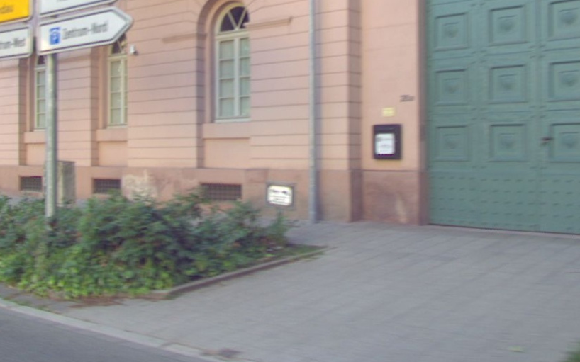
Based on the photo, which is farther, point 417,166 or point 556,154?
point 417,166

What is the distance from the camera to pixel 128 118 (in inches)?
649

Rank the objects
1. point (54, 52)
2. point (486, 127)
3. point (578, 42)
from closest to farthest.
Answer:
point (54, 52), point (578, 42), point (486, 127)

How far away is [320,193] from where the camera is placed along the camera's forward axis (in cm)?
1208

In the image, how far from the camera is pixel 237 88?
1369 cm

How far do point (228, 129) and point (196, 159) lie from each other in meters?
0.90

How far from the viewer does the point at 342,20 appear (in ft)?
38.9

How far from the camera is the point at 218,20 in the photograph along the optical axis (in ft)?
45.7

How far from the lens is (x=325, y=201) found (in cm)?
1205

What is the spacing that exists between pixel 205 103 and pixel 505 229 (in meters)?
6.02

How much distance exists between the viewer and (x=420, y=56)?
11623 mm

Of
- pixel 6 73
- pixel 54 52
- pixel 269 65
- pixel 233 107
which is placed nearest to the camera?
pixel 54 52

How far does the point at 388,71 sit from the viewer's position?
11913mm

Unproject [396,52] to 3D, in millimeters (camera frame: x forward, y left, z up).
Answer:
(11790, -1717, 2050)

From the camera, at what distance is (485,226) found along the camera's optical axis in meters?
11.4

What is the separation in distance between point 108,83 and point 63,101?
135cm

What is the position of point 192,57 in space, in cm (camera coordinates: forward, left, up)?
(1382, 194, 240)

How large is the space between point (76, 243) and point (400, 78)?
592cm

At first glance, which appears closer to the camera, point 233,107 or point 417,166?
point 417,166

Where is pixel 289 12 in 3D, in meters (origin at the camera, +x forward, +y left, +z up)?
(12.44, 0.02, 2.90)

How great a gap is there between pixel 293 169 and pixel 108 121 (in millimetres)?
6279

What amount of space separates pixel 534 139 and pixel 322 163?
330cm

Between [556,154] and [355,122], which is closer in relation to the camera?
[556,154]
